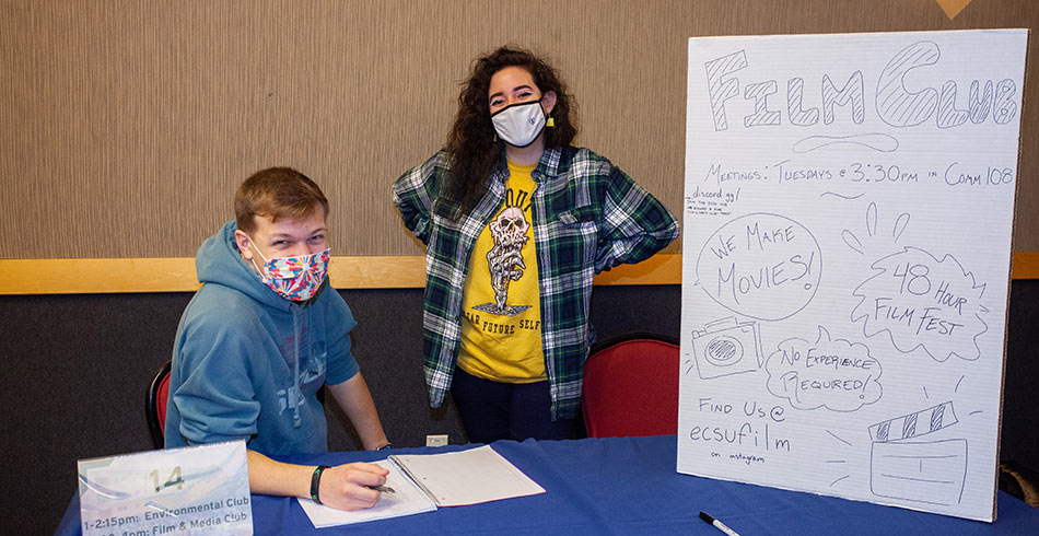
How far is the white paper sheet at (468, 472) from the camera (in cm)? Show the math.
Edge pixels: (390, 457), (545, 491)
Physical size ≈ 31.5 cm
Size in pixels = √((545 − 390)² + (491 − 457)²) = 159 px
Focal length ≈ 720 px
Distance = focal length × physical size / size in pixels = 720 × 31.5 / 159 = 142.6 cm
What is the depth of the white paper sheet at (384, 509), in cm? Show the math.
Edge pixels: (299, 504), (417, 485)
Physical size ≈ 21.2 cm
Size in pixels = √((417 − 299)² + (504 − 485)²) = 120 px
Distance = focal length × physical size / size in pixels = 720 × 21.2 / 120 = 127.2 cm
